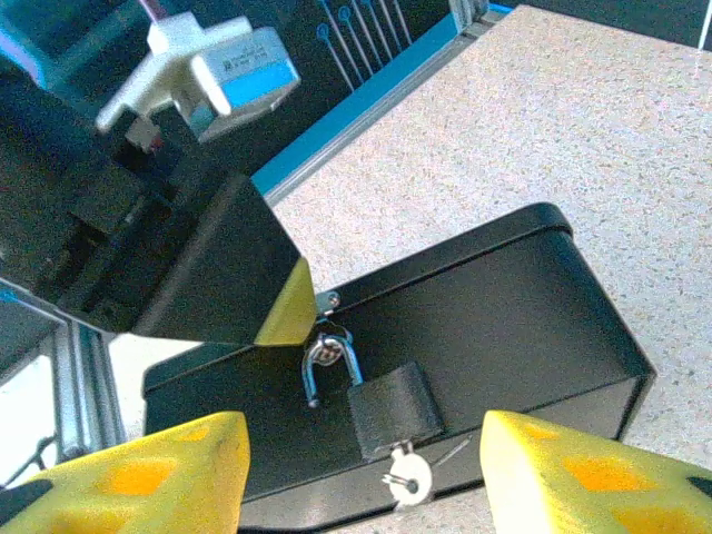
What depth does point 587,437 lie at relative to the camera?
0.07 meters

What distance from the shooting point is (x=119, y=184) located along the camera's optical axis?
0.398 ft

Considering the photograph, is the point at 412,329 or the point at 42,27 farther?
the point at 42,27

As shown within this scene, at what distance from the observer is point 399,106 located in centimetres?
56.4

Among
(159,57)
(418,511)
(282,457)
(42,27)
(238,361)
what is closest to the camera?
(159,57)

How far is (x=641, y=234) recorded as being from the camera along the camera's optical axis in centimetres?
35.0

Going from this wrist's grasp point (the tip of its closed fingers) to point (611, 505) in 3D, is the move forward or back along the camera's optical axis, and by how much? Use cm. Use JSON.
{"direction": "back", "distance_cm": 3.6}

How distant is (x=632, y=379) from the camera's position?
152mm

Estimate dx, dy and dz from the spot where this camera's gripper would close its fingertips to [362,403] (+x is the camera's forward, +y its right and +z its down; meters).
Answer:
(0.085, 0.000, 0.019)

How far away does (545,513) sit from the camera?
0.06 metres

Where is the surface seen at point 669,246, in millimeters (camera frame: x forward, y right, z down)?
(336, 243, -20)

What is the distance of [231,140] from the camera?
1.949 feet

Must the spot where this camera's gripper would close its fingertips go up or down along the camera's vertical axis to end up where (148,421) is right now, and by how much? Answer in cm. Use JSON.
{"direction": "down", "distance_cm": 4.5}

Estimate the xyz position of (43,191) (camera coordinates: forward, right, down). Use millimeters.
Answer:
(127, -92, -23)

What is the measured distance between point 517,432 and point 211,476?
54mm

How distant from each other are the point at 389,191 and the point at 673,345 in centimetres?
30.1

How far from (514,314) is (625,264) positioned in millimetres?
224

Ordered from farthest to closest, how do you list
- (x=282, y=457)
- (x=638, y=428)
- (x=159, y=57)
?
(x=638, y=428), (x=282, y=457), (x=159, y=57)

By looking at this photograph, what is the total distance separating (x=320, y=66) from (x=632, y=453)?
61.8 centimetres

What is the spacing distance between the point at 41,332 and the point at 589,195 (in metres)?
0.72

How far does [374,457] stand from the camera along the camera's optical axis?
168 mm

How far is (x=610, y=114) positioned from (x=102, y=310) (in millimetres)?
468

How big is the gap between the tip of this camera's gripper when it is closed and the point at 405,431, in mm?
79

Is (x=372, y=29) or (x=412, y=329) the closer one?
(x=412, y=329)

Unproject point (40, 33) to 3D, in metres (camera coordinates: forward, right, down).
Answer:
(0.426, -0.313, -0.235)

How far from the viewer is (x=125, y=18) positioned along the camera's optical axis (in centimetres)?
45.3

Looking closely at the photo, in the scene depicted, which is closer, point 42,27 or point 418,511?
point 418,511
